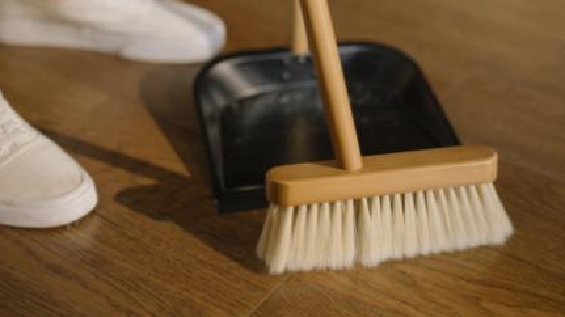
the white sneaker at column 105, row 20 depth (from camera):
161.2 cm.
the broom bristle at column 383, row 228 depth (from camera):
128.5 cm.
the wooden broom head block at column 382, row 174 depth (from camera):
125.3 cm.
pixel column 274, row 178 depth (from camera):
124.4 cm.
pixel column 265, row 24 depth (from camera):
168.8 cm.
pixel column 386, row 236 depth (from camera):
128.9 cm.
